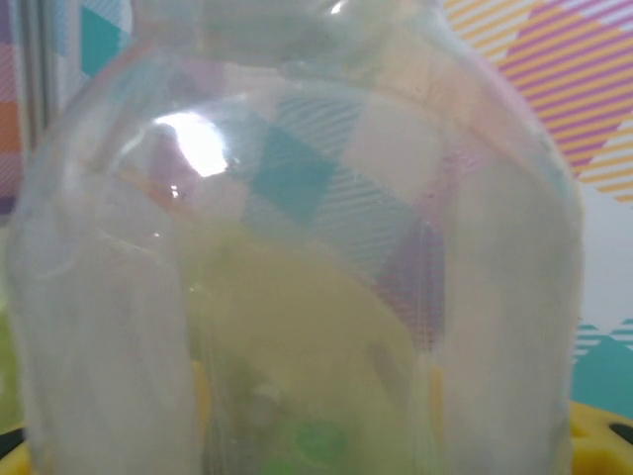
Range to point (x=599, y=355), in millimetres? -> The camera is separated from point (x=599, y=355) by 302 millimetres.
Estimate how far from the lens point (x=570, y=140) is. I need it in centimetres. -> Point (x=570, y=140) lies at roughly 27.0 centimetres from the camera.
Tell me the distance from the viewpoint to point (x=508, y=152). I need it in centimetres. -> Point (x=508, y=152) appears at a camera distance of 28.9 centimetres.
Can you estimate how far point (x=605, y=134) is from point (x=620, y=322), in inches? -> The 3D distance between point (x=620, y=322) and point (x=605, y=134) comes to 5.5 inches.
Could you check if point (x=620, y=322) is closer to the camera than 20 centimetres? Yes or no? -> No
